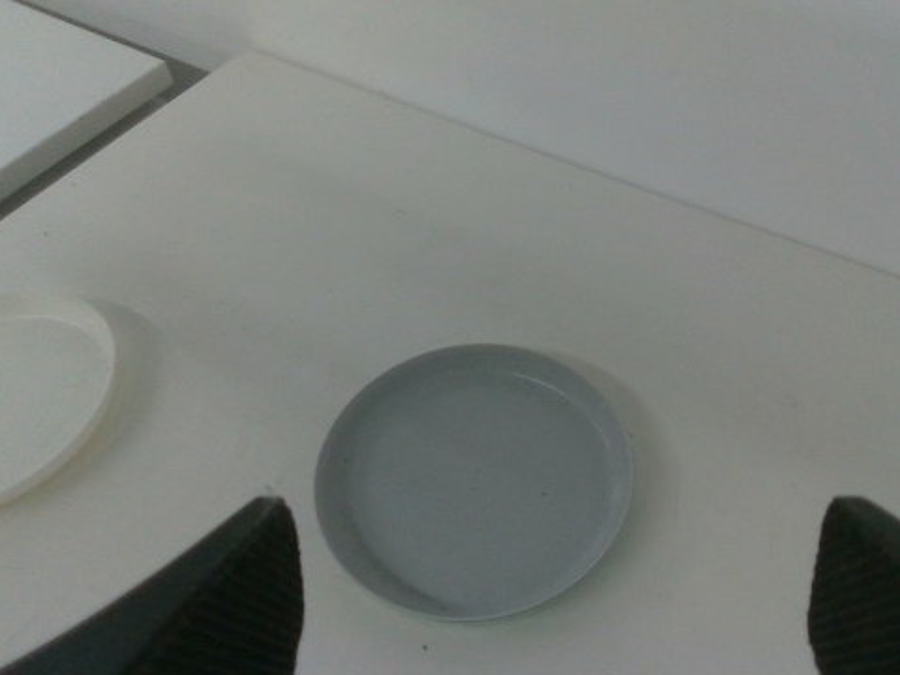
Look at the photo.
the grey bowl at 473,477 side relative to gripper (left/right):
Left
jaw tips to the grey bowl at 473,477 forward along the tool axis:
35.4 cm
